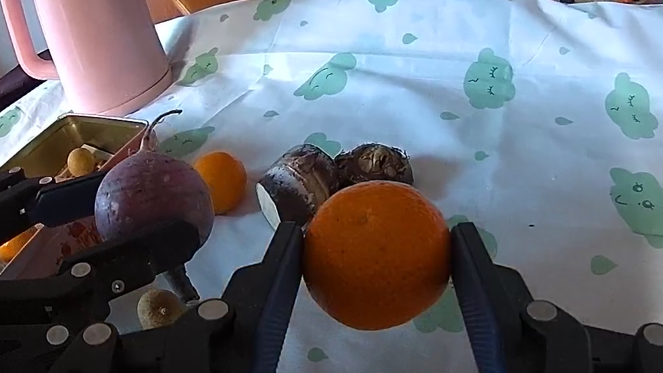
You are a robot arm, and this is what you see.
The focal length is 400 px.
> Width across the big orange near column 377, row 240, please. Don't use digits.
Forty-one millimetres.
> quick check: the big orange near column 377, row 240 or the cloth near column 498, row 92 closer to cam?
The big orange.
